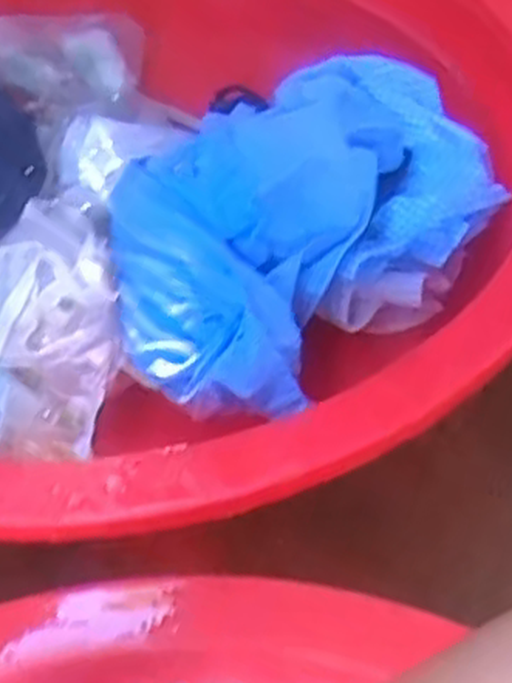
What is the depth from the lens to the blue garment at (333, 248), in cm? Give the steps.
Opposite edges: (124, 349), (482, 140)
True size parallel to the image plane ≈ 32.0 cm
Size in pixels = sqrt((482 - 124)^2 + (349 - 140)^2) = 415 px
Focal length ≈ 870 px
Depth = focal length * true size / size in pixels = 870 * 32.0 / 415 = 67.1 cm
